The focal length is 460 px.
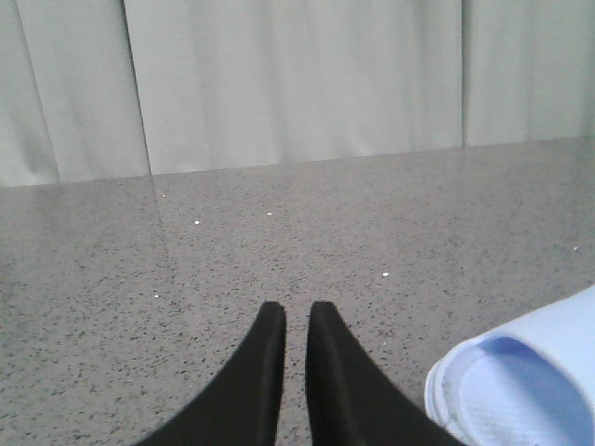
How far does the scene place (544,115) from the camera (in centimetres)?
65.8

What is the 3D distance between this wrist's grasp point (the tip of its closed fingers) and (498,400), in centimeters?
12.7

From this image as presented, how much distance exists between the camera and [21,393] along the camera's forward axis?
24.6 centimetres

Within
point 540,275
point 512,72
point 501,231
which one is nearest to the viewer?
point 540,275

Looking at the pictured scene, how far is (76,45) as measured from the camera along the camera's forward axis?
0.560 metres

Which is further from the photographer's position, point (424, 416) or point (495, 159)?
point (495, 159)

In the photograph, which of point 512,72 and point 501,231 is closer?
point 501,231

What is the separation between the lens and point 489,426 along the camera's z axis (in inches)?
7.09

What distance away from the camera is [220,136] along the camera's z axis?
2.023 feet

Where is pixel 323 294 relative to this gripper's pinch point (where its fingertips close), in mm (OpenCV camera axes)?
(18, 29, 199)

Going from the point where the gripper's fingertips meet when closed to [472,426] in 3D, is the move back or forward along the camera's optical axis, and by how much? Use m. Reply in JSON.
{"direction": "forward", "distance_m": 0.059}

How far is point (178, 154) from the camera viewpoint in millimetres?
621

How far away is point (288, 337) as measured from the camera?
27.4 cm

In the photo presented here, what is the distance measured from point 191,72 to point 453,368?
489 millimetres

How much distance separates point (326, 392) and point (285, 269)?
27.2 cm

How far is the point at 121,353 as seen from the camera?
0.892 ft

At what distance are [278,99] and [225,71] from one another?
3.15 inches

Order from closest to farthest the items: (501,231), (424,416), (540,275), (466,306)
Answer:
(424,416) < (466,306) < (540,275) < (501,231)

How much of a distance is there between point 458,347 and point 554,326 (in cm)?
4.2

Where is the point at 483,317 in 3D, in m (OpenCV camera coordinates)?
(0.113, 0.068, 0.280)

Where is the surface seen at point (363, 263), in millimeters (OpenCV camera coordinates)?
(51, 45, 351)

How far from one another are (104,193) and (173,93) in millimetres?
152

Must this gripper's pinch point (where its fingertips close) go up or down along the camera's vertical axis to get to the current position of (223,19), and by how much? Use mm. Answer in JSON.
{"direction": "up", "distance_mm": 261}

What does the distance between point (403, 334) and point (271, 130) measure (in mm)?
412

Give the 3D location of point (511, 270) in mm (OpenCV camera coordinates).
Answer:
(152, 47, 328)

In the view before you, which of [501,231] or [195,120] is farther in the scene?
[195,120]

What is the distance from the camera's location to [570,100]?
25.82 inches
